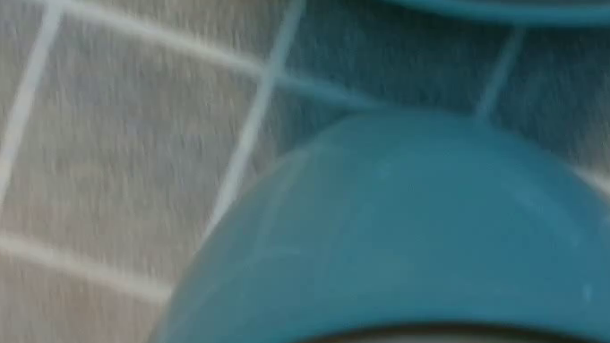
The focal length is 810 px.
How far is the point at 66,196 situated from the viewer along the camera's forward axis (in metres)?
0.14

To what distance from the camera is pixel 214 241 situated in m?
0.14

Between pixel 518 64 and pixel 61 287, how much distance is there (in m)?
0.09

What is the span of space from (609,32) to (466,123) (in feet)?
0.10

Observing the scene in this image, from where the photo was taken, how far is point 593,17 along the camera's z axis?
0.396 feet

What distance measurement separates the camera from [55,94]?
0.458ft

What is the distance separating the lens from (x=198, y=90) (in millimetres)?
140

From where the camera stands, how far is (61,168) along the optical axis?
14.3cm

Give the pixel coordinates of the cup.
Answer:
(422, 223)

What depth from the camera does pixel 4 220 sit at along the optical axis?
0.15 m

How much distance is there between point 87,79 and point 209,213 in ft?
0.10

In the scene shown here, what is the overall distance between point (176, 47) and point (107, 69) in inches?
0.49

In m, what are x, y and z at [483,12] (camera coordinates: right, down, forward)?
(0.027, -0.024, 0.120)

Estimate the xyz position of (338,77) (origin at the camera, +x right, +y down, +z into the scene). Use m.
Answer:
(0.006, -0.016, 0.140)

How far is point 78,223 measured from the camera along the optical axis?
0.15 m
